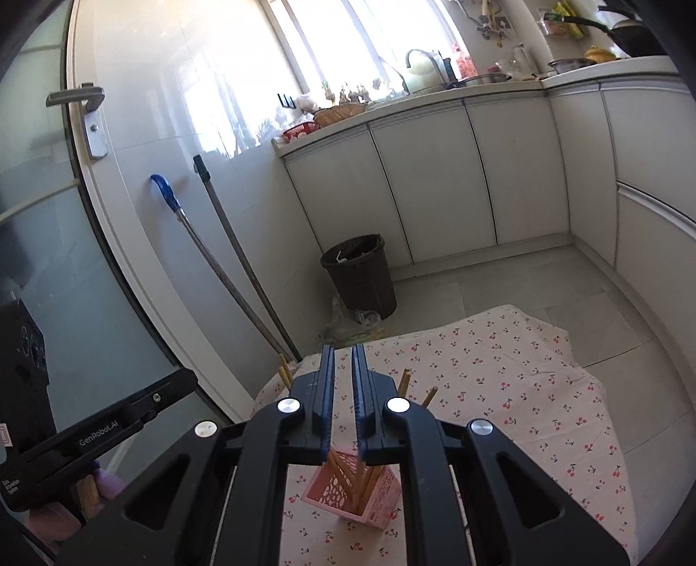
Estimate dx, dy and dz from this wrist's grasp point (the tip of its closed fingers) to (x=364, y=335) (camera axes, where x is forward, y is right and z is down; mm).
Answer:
(854, 77, 139)

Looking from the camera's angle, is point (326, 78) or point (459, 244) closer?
point (459, 244)

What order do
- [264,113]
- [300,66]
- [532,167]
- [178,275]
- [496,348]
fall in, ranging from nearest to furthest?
[496,348] → [178,275] → [532,167] → [264,113] → [300,66]

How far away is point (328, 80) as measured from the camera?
135.4 centimetres

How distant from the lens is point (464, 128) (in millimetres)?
833

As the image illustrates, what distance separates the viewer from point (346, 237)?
120.6 cm

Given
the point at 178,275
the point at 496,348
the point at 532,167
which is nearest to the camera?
the point at 496,348

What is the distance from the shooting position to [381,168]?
39.53 inches

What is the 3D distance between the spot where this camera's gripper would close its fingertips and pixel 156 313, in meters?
0.388

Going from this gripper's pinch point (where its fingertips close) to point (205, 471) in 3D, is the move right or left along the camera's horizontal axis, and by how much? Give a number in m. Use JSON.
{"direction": "left", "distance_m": 0.035}

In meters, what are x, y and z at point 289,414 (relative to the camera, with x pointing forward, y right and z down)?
(0.073, -0.016, 0.038)

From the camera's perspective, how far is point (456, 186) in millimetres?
965

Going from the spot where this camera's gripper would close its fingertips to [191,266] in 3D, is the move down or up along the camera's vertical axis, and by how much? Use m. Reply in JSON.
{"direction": "up", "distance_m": 0.088}

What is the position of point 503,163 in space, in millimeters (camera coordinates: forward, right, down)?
(857, 650, -501)

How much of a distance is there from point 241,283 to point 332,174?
0.618 meters

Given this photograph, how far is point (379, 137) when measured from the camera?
0.940 m

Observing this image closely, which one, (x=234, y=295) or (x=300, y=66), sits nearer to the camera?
(x=234, y=295)

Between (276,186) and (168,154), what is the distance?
1.680 feet

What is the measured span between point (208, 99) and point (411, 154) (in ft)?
2.600

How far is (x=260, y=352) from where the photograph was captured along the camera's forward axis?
2.463ft

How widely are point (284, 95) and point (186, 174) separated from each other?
984 millimetres

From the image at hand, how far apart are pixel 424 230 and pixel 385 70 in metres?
1.092

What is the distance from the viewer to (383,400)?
8.3cm

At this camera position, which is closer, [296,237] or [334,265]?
[334,265]

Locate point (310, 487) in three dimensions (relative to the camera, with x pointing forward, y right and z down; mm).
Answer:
(229, -35, 215)

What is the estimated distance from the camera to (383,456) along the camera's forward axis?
0.064 meters

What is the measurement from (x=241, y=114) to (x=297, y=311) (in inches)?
32.02
